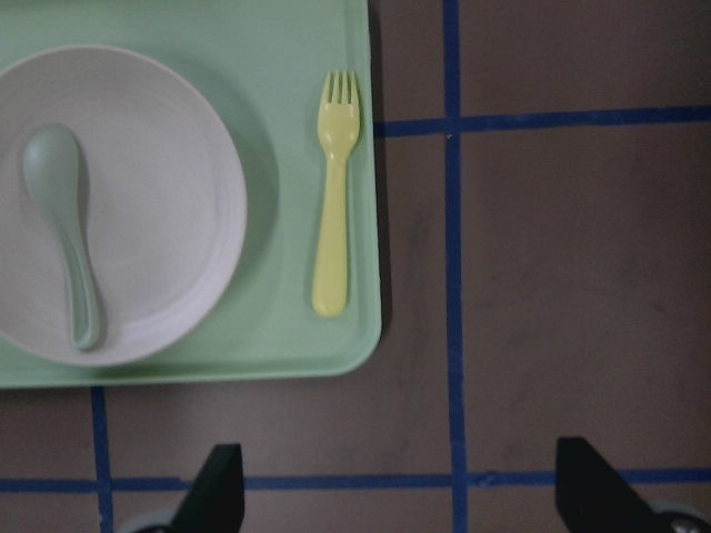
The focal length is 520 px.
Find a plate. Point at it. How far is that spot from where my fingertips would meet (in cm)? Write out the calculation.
Where the fingertips would meet: at (396, 453), depth: about 16.0 cm
Plate: at (156, 200), depth: about 33.6 cm
Forward = object depth - fingertip depth = 33.6 - 16.0 = 17.6 cm
Right of the fingertips: about -14.3 cm
Down from the fingertips: about -10.2 cm
Distance = sqrt(forward^2 + right^2 + down^2) = sqrt(17.6^2 + (-14.3)^2 + (-10.2)^2) = 24.9 cm
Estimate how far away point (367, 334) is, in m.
0.34
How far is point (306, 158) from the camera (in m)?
0.33
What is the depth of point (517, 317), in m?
0.33
